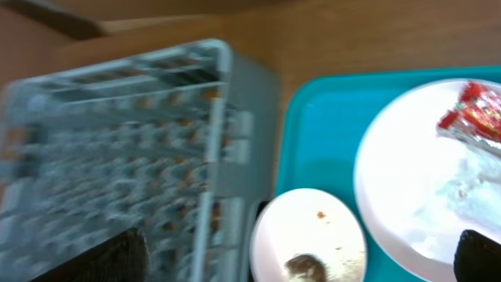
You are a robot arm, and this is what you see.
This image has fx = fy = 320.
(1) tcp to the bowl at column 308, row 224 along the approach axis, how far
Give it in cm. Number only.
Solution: 19.9
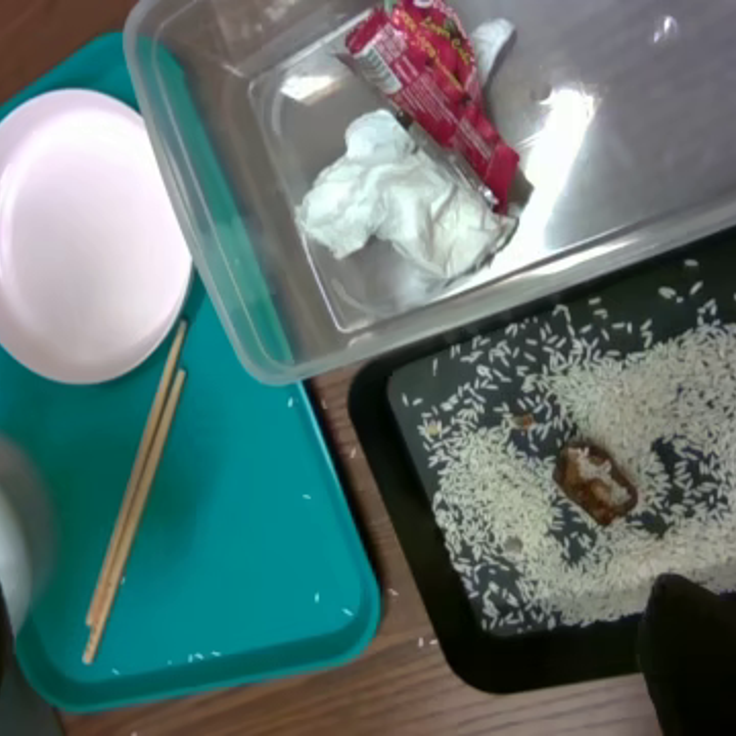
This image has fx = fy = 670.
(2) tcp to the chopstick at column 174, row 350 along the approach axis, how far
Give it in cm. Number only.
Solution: 31.7
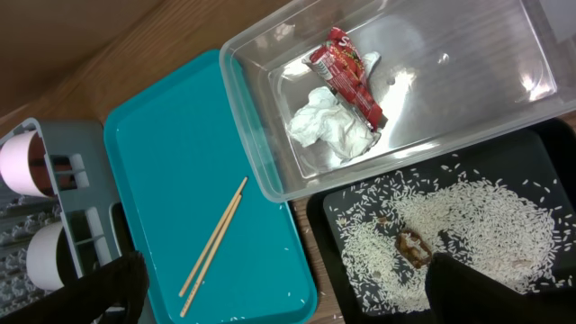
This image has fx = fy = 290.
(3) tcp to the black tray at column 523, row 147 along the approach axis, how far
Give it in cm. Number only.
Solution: 21.0
